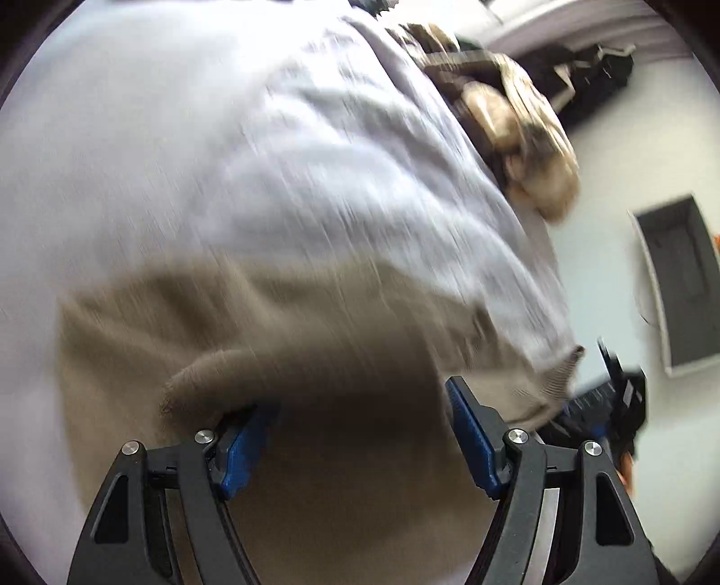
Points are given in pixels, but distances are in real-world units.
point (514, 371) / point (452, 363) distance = 0.12m
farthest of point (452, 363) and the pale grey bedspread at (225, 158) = point (452, 363)
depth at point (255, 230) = 0.16m
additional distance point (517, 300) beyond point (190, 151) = 0.20m
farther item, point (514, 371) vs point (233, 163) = point (514, 371)
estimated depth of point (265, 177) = 0.16m
